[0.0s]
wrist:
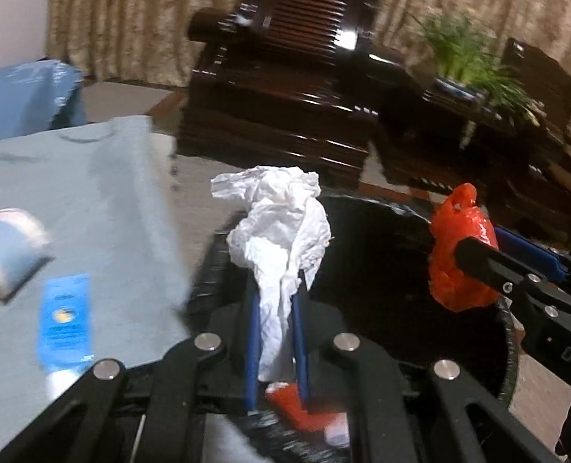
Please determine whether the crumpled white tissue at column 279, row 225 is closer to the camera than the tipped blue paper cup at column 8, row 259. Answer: Yes
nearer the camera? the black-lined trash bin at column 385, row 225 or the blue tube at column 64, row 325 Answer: The blue tube
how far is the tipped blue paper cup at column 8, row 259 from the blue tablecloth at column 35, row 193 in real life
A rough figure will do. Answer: 15 centimetres
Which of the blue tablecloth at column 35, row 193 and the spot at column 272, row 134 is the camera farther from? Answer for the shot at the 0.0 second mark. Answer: The spot at column 272, row 134
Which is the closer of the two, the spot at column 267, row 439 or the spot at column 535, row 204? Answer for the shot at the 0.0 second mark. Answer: The spot at column 267, row 439
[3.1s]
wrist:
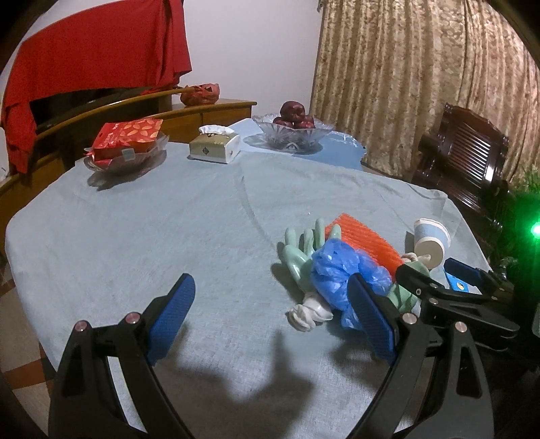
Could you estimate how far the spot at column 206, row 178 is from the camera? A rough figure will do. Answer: 43 centimetres
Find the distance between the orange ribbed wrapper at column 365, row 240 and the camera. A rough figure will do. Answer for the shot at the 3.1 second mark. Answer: 27 centimetres
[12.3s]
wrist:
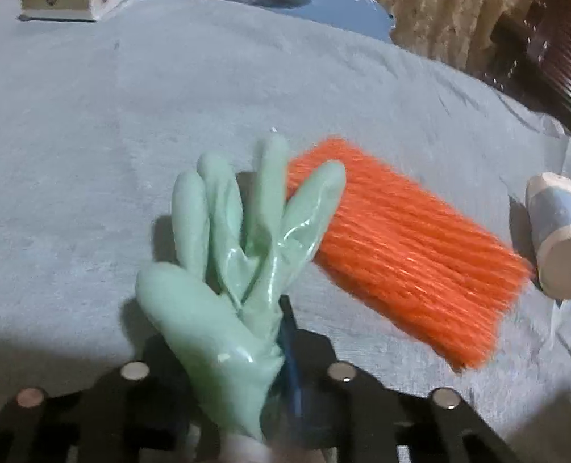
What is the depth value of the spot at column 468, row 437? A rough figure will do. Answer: 6 centimetres
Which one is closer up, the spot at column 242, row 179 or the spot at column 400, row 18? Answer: The spot at column 242, row 179
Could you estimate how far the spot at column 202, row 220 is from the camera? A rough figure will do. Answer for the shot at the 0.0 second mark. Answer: 109 centimetres
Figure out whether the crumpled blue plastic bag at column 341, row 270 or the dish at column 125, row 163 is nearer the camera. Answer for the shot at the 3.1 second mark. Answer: The crumpled blue plastic bag
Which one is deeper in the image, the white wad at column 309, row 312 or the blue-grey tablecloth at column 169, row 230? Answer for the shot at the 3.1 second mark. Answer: The blue-grey tablecloth
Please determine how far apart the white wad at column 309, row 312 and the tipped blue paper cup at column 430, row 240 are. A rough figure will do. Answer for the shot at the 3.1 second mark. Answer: 21 centimetres
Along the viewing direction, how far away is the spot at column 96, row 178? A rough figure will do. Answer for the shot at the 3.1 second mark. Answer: 43 centimetres
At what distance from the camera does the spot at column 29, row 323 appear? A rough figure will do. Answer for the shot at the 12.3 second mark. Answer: 10 centimetres
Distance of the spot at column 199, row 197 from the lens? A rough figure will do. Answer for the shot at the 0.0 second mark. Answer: 117 centimetres
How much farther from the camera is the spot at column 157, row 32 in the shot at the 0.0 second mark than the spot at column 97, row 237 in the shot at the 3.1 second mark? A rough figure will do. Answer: 145 centimetres
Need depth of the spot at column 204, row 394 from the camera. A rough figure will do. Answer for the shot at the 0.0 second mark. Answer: 7 centimetres
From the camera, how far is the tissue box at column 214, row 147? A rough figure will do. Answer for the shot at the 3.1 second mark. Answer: 48 centimetres
